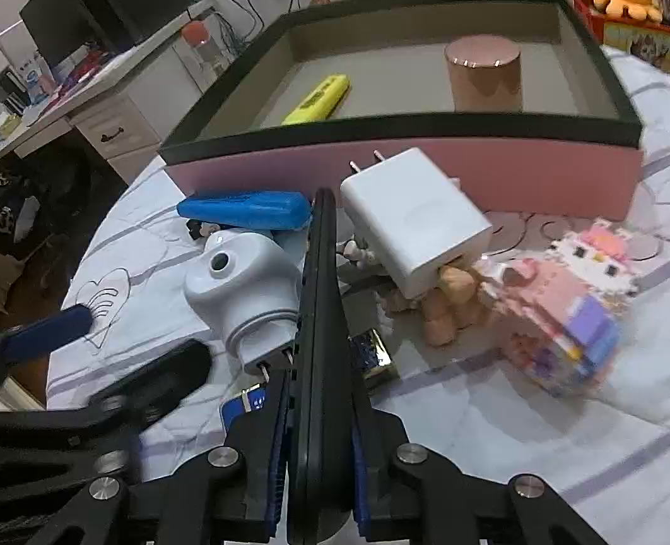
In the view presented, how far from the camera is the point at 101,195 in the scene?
5.427 feet

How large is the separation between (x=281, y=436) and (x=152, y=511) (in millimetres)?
35

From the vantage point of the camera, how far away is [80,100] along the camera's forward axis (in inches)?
34.52

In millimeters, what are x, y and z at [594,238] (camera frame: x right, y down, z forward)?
(115, -16, 144)

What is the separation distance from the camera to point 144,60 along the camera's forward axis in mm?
910

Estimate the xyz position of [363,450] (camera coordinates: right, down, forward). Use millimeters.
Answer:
(7, 39, 80)

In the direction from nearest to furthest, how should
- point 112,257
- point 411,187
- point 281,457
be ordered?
point 281,457
point 411,187
point 112,257

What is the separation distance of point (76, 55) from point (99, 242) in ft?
5.527

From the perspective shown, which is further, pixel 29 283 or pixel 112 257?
pixel 29 283

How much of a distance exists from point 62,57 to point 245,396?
1797 millimetres

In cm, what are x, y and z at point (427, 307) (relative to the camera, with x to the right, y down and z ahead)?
(3.8, 1.4, 15.8)

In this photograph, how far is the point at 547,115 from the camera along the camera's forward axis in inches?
5.47

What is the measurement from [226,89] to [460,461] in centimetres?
30.5

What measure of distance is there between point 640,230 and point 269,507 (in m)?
0.205

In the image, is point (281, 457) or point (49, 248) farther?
point (49, 248)

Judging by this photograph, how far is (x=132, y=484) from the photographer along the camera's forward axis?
0.074 metres

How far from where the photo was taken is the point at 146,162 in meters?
1.069

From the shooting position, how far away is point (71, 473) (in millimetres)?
71

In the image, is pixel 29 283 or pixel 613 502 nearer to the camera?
pixel 613 502

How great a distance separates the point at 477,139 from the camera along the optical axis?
0.527 ft

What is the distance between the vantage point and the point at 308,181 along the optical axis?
0.711ft

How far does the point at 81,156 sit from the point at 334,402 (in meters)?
1.906

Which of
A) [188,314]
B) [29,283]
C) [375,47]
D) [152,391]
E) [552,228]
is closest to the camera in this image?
[152,391]
